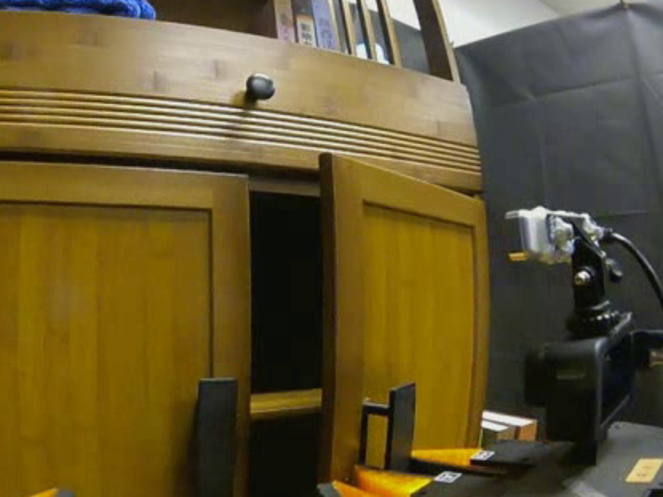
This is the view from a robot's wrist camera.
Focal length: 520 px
Of the point at 192,282 and the point at 24,377, the camera is closer to the point at 24,377.
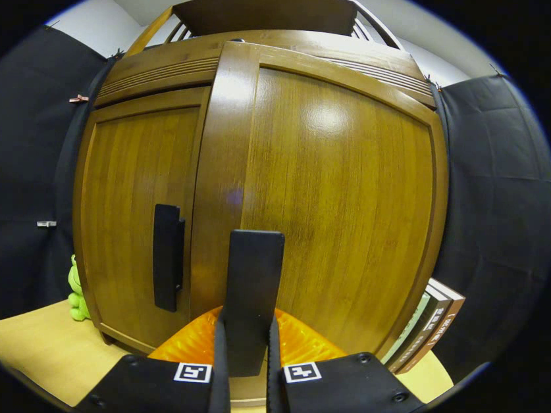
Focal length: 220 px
Of the point at 370,142 and the point at 297,343, the camera is closer to the point at 297,343.
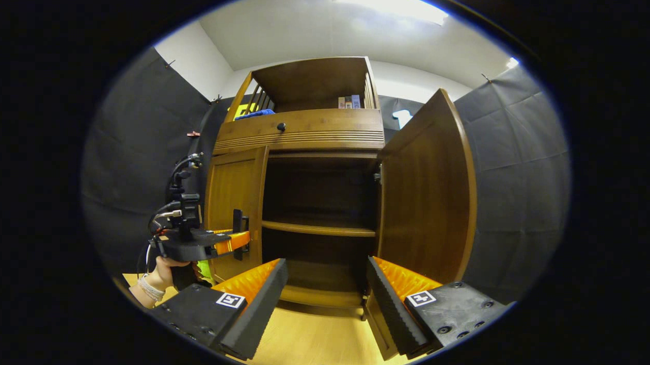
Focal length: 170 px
Of the point at 222,116 and the point at 448,169, the camera is closer to the point at 448,169.
